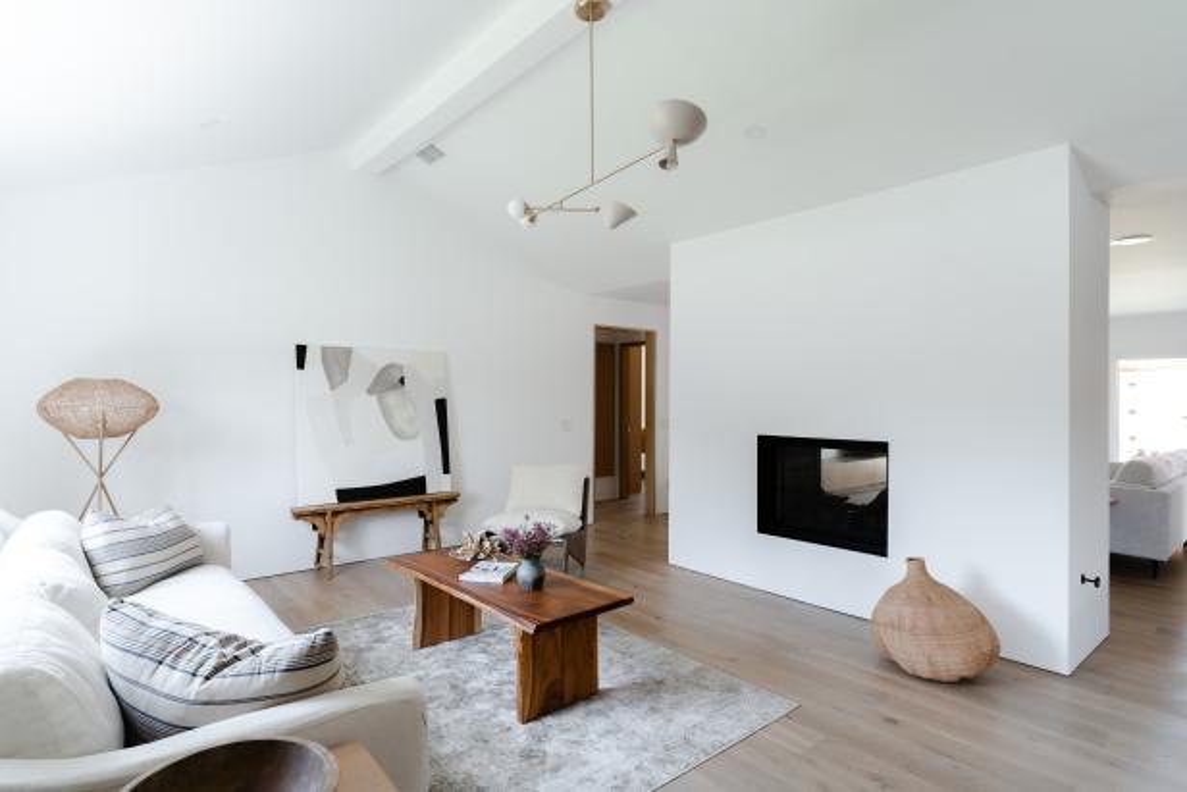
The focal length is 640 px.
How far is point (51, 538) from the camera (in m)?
2.73
